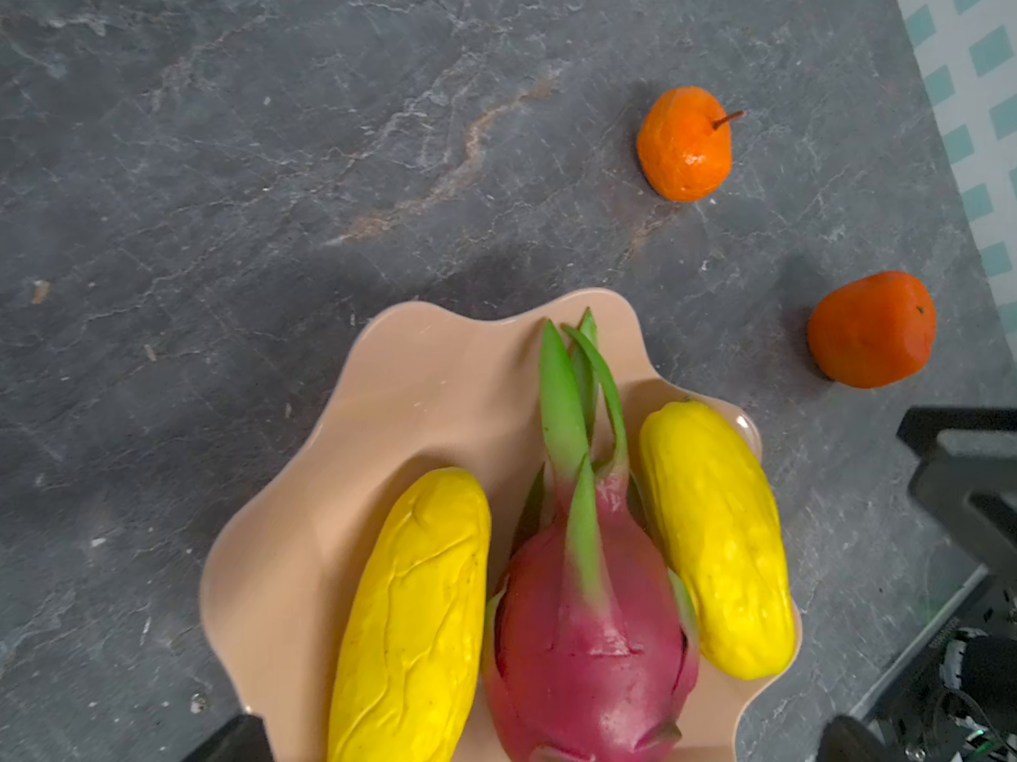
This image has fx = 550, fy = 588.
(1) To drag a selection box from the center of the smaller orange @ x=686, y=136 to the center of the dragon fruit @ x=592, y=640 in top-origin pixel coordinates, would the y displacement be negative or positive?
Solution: positive
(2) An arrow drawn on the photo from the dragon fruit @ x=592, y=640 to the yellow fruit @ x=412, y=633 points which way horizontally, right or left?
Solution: left
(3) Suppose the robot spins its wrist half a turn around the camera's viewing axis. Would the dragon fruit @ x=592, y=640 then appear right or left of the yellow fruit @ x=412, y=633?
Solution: left
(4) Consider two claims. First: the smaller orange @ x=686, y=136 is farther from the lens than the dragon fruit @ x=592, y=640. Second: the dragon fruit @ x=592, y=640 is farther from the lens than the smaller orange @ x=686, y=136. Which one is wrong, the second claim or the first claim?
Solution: the second claim
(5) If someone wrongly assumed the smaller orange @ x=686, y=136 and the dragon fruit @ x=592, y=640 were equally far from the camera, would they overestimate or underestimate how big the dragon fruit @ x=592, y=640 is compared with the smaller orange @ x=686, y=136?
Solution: overestimate
